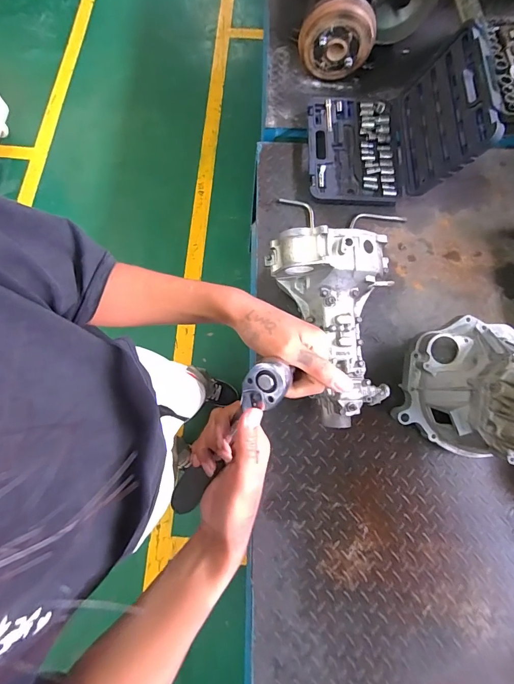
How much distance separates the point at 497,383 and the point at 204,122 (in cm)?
200.1

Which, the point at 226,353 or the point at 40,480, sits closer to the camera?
the point at 40,480

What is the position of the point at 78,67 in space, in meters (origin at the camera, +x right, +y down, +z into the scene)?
(-1.029, -1.591, 1.877)

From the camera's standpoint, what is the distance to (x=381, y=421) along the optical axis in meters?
0.968

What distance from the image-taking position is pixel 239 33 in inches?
80.35

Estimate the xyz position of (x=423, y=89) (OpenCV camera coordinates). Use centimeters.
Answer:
(49.7, -76.5, 104.9)

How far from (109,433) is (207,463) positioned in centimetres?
12.3

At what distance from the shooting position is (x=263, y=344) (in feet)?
1.147

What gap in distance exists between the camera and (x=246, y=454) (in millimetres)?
342

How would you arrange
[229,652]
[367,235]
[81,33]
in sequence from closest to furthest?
[367,235], [229,652], [81,33]

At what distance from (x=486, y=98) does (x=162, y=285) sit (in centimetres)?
95.0

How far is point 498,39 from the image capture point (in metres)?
1.230

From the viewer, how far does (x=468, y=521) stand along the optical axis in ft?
3.056

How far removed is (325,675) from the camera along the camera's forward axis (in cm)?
84.3

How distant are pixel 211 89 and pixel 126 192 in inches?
30.88

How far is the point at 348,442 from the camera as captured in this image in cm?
95.0

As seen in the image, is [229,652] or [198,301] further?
[229,652]

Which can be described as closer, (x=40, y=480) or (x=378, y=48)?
(x=40, y=480)

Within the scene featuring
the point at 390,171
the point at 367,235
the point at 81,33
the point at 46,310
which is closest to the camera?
the point at 46,310

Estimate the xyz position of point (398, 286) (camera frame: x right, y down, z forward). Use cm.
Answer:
(40.7, -16.8, 106.3)

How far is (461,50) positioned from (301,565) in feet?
4.461

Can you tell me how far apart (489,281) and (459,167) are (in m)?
0.348

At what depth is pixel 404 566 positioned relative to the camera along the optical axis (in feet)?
2.958
